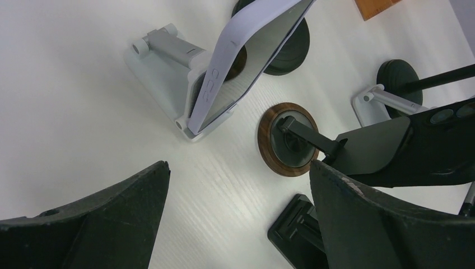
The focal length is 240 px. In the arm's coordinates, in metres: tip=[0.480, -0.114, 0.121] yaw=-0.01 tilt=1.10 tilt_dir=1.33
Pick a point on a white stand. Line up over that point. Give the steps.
White stand: at (172, 75)
Going straight down, the gripper lands at: (195, 170)
Error right in the image ~ -0.029 m
Error up in the image ~ 0.094 m
Image right, in the arm's axes = (cos(yaw), sin(yaw)) = (cos(-0.01), sin(-0.01)) = (1.000, -0.010)
Image up, in the arm's axes = (-sin(yaw), cos(yaw)) = (0.010, 1.000)
Move = error right * image right + error up * image up = -0.029 * (1.000, -0.010) + 0.094 * (0.010, 1.000) = (-0.028, 0.094) m
New position = tip + move = (0.480, -0.114) + (-0.028, 0.094) = (0.452, -0.020) m
Distance to move = sqrt((-0.028)**2 + 0.094**2) = 0.098 m
Lined up already (within 0.02 m)? 0.098 >= 0.02, so no
